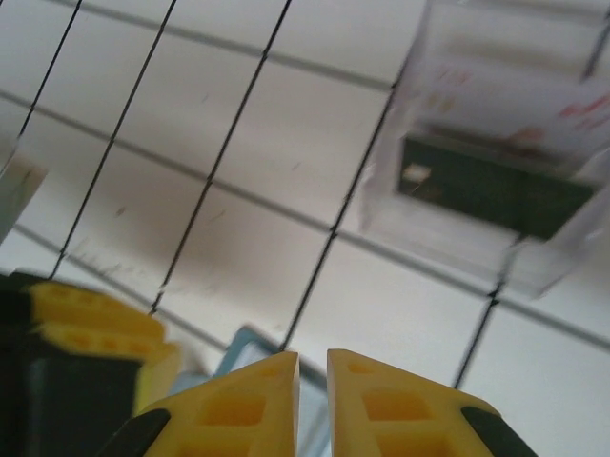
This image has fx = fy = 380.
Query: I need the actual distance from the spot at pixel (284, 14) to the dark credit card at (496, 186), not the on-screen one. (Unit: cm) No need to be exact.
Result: My estimate is 20cm.
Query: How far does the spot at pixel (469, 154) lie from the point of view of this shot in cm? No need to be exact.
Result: It's about 17cm away.
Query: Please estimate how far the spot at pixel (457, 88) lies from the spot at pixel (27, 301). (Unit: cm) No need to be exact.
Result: Around 21cm, point to point.
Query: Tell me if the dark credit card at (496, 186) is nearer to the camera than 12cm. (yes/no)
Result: no
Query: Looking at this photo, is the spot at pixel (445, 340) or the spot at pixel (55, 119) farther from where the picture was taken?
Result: That would be the spot at pixel (55, 119).
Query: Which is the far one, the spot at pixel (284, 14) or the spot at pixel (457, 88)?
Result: Looks like the spot at pixel (284, 14).
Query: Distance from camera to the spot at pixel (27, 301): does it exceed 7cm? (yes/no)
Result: yes
